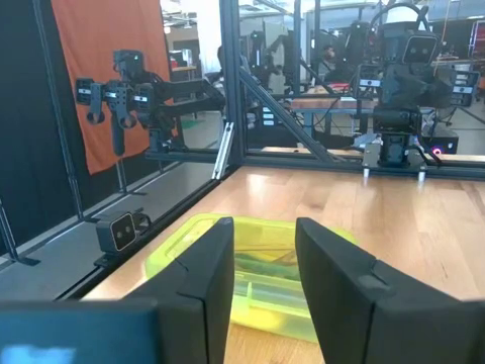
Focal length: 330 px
> How far does the TCP still need to travel forward to reach the level of the box at (269,302), in millimeters?
~144mm
